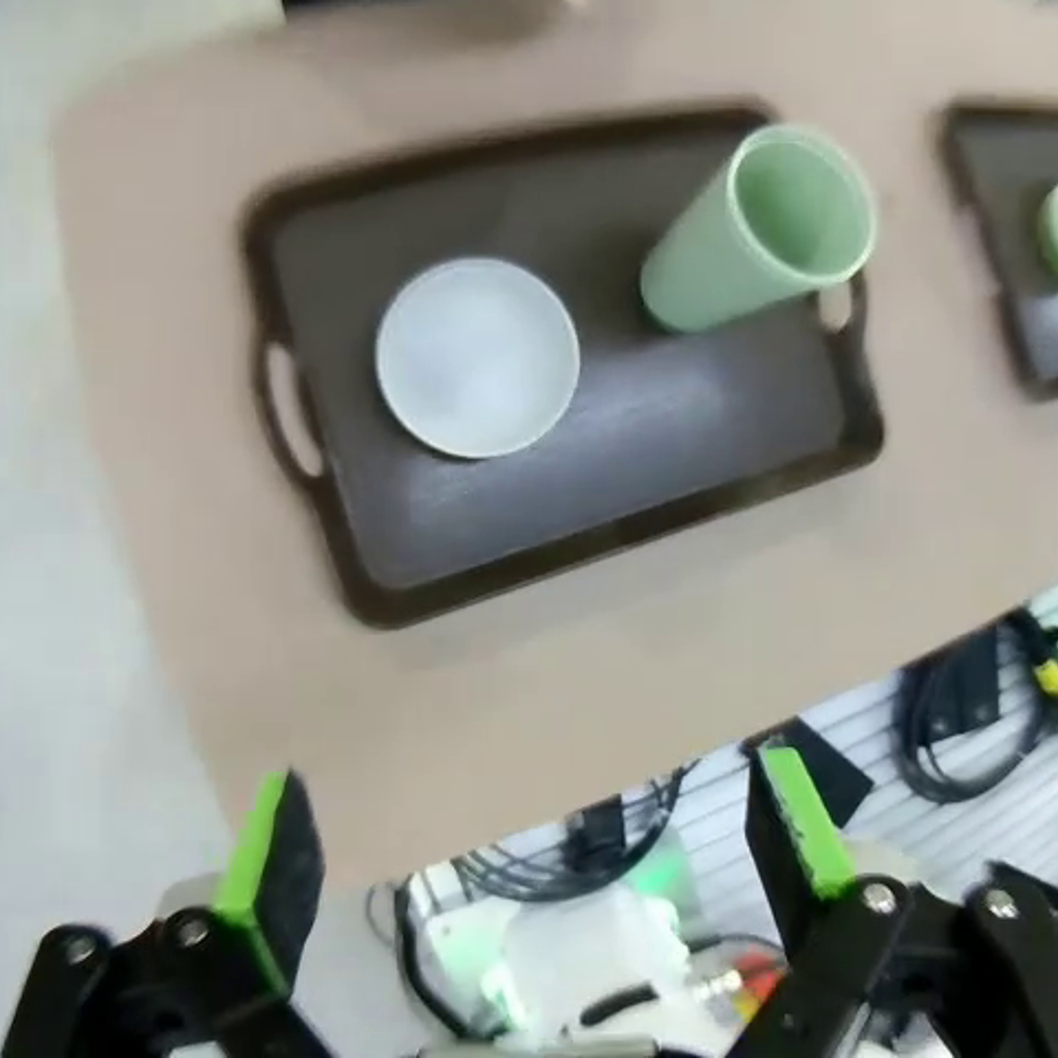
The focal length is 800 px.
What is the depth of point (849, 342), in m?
0.570
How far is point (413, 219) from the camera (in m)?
0.482
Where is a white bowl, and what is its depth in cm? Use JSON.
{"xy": [479, 342], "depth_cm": 47.8}
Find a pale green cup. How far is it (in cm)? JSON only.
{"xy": [781, 225], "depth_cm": 44.8}
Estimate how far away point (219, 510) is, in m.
0.458
